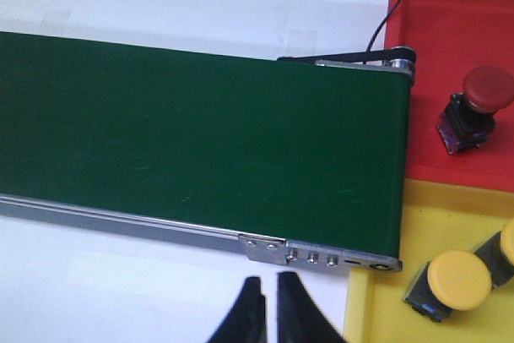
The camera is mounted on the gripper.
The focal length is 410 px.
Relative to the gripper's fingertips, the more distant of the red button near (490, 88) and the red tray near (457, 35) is the red tray.
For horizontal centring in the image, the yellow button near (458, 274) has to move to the left.
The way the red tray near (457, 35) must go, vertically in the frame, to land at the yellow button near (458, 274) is down.
